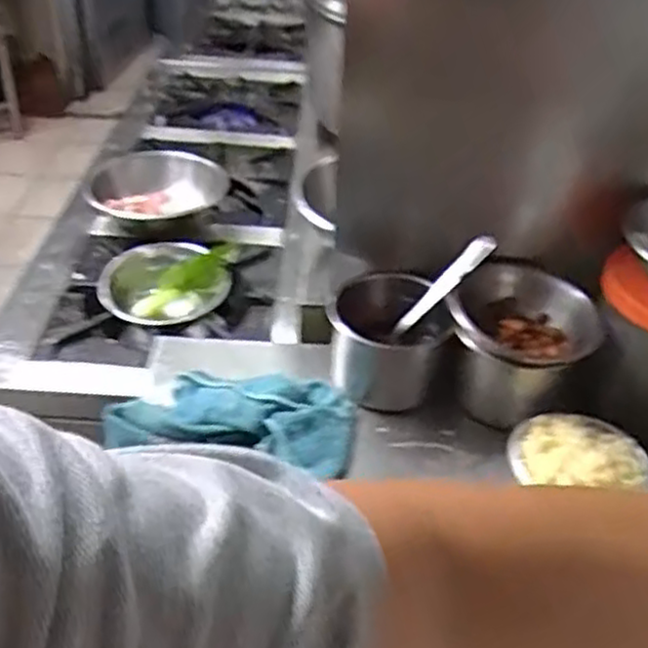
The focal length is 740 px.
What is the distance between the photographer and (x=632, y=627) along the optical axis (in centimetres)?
27.3

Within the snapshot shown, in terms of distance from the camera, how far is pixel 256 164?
1357mm

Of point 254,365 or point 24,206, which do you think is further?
point 24,206

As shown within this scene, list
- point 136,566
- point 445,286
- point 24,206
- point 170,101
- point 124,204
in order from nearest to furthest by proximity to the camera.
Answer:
point 136,566
point 445,286
point 124,204
point 170,101
point 24,206

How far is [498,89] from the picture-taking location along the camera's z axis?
1187mm

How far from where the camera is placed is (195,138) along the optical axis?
145.1 cm

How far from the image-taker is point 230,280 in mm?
1057

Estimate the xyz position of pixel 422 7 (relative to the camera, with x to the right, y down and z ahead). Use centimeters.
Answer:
(12.8, -41.2, 96.5)

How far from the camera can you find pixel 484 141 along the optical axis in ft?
4.180

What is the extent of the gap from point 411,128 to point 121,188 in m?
0.500

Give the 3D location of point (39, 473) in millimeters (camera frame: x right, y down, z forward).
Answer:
(-65, 34, 170)

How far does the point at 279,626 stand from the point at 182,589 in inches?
1.27

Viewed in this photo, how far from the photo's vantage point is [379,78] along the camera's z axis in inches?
42.51

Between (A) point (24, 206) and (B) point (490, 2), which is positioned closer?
(B) point (490, 2)

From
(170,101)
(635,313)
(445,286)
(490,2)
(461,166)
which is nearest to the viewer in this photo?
(635,313)

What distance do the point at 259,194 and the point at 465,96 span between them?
0.415 meters

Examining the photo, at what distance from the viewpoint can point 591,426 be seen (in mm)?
670

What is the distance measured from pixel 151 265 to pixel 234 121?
60.2cm

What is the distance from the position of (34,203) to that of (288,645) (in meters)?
2.595

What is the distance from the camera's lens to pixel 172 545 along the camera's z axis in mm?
182

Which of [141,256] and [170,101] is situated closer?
[141,256]

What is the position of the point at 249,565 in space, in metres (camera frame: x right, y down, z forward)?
(-0.019, 0.063, 0.194)

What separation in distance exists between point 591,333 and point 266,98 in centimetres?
117.8
